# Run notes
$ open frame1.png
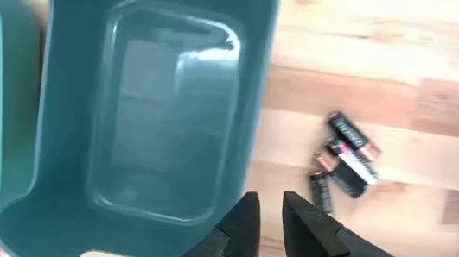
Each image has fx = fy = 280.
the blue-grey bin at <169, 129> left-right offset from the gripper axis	Left by 0.068 meters
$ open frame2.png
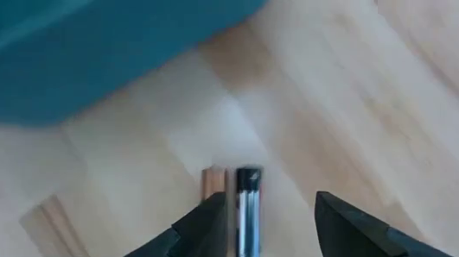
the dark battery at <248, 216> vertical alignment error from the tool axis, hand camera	Down by 0.025 meters
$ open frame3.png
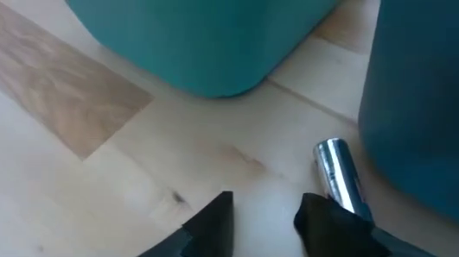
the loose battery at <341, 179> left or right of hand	Right
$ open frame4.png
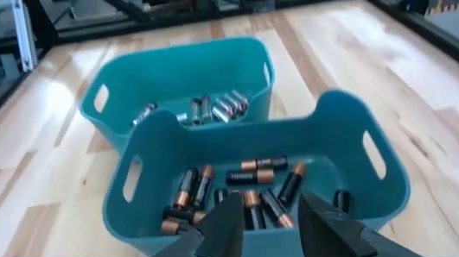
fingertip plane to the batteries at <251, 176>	0.164 meters
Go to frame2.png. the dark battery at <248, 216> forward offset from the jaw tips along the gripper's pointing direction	0.032 meters
